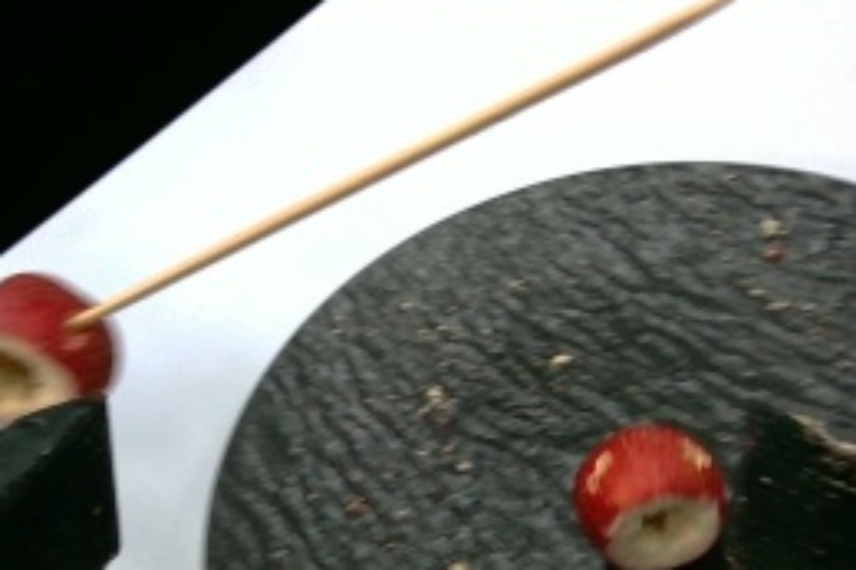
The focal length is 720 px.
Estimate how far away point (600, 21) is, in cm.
35.6
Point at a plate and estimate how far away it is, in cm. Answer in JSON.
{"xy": [653, 291], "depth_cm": 20.9}
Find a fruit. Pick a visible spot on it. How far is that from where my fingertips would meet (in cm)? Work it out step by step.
Where the fingertips would meet: at (424, 416), depth ≈ 11.2 cm
Fruit: at (646, 482), depth ≈ 14.8 cm
Forward = object depth - fingertip depth = 14.8 - 11.2 = 3.6 cm
Right of the fingertips ≈ 4.9 cm
Down from the fingertips ≈ 1.6 cm
Total distance = √(forward² + right² + down²) = √(3.6² + 4.9² + 1.6²) = 6.3 cm
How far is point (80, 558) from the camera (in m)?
0.084
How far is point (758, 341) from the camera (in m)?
0.185
